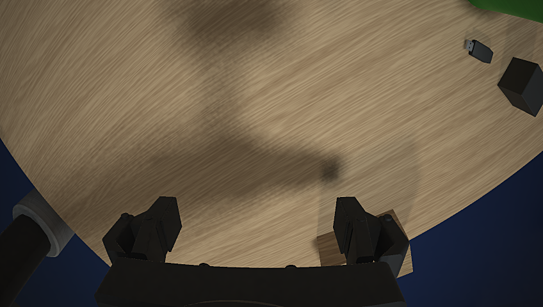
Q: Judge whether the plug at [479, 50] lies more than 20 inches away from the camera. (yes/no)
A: No.
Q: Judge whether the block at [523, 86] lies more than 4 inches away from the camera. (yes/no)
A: Yes.
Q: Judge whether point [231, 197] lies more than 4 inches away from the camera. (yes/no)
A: Yes.
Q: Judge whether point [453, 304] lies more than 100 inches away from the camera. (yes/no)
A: No.
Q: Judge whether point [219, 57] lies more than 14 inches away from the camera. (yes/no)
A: No.
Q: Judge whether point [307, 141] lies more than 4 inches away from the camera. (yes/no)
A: Yes.
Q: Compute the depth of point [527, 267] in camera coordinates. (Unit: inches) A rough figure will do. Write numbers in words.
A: Fifty-seven inches.
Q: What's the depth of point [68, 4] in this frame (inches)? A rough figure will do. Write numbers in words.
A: Six inches.
